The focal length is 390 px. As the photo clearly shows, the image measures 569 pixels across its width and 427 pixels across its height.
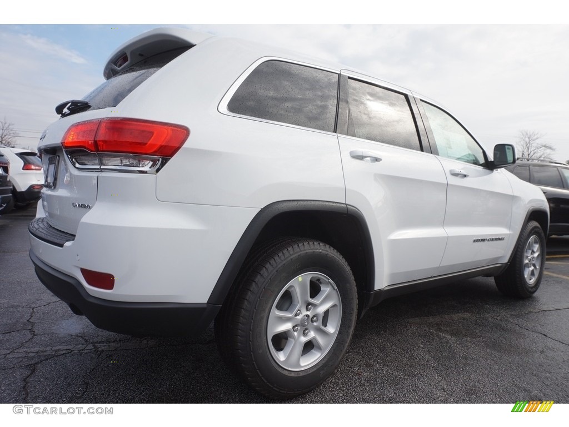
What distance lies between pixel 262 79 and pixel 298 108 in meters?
0.25

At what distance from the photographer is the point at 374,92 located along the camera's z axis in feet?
8.56

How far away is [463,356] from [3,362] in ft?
9.16

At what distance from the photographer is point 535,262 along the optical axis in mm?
4004

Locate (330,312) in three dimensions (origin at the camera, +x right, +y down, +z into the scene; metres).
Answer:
(0.25, 0.54, 2.13)

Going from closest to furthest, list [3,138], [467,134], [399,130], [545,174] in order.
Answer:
1. [399,130]
2. [467,134]
3. [545,174]
4. [3,138]

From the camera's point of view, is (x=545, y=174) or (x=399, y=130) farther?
(x=545, y=174)

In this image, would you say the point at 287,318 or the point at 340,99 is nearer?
the point at 287,318

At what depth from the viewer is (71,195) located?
6.17 ft

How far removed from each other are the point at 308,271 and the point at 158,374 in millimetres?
1032

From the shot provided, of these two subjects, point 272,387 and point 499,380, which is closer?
point 272,387

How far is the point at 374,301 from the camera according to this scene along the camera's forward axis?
236 cm

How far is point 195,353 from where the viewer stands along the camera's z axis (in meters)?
2.45

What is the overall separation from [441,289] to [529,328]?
1.21 m

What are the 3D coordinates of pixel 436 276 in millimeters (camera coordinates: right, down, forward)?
(1119, 460, 2863)

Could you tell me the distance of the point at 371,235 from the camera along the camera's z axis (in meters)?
2.24

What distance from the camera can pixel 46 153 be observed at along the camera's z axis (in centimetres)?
226

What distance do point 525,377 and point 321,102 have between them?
200 centimetres

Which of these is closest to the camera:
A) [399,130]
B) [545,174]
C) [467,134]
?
[399,130]

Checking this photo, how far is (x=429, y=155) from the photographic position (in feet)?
9.11

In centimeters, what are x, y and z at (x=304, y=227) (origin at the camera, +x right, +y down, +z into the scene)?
(12, 8, 224)

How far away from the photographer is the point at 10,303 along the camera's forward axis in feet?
10.7

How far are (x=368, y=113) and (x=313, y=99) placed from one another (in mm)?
475
